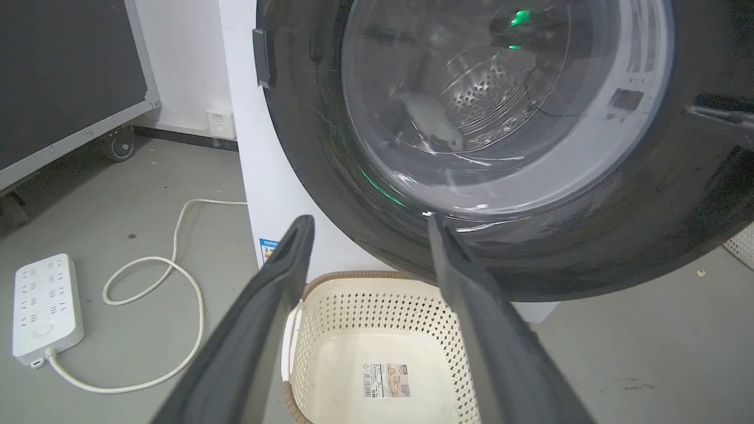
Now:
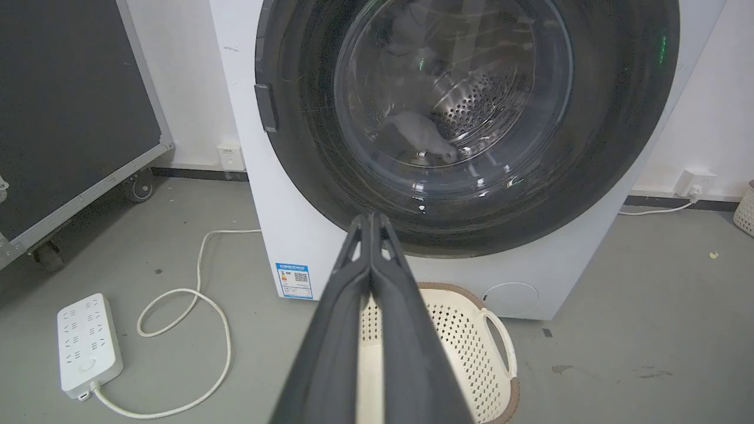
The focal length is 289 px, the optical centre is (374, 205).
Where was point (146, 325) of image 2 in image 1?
[113, 293]
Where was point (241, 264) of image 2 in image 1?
[222, 236]
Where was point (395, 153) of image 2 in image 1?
[399, 135]
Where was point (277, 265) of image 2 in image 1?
[261, 241]
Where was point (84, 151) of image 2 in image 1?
[60, 98]
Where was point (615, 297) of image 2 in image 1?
[603, 306]
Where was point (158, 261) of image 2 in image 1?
[132, 226]
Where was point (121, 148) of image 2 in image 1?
[101, 100]
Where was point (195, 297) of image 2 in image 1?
[169, 267]
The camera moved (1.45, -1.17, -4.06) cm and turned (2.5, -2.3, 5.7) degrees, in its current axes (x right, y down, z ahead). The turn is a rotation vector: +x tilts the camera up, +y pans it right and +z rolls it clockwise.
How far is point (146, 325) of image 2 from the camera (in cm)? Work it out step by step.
In image 1: (113, 293)
Lens distortion: too large to triangulate
Depth: about 63.3 cm
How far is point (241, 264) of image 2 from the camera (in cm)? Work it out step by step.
In image 1: (222, 236)
Lens distortion: small
Without the rotation = (222, 236) rotated by (-2.5, 2.3, -5.7) degrees = (240, 262)
Parallax in y = 262 - 264 = -2 px, too small to triangulate
Depth: about 79.0 cm
